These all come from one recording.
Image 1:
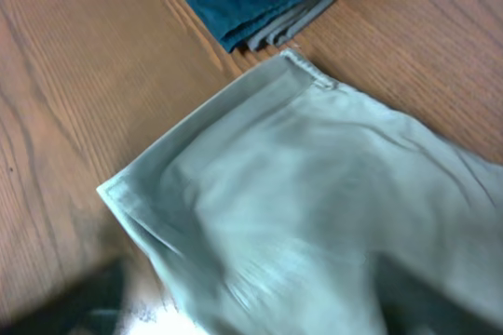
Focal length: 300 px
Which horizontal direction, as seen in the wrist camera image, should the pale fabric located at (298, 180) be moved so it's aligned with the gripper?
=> left
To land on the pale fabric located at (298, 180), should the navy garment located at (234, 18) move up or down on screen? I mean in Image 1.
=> down
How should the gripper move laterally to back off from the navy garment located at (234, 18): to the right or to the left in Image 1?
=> right
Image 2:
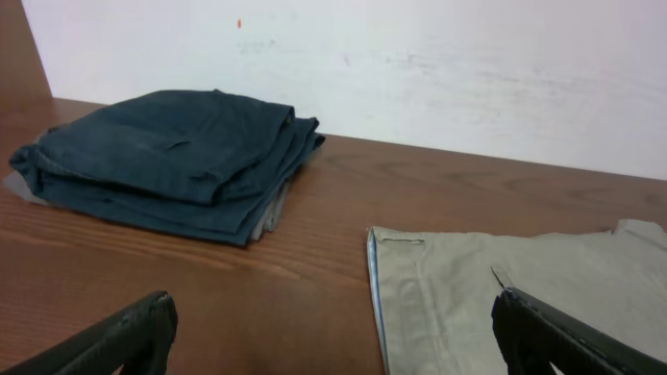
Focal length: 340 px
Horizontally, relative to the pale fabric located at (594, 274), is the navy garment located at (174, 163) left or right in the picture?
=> left
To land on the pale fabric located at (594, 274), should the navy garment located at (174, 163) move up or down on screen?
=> down
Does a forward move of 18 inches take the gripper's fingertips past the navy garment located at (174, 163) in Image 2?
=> yes
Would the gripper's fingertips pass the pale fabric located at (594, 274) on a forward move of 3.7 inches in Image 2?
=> no
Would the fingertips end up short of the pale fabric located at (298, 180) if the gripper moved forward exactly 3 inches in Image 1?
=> yes
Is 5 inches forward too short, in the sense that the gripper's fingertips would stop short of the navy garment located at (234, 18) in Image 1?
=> yes
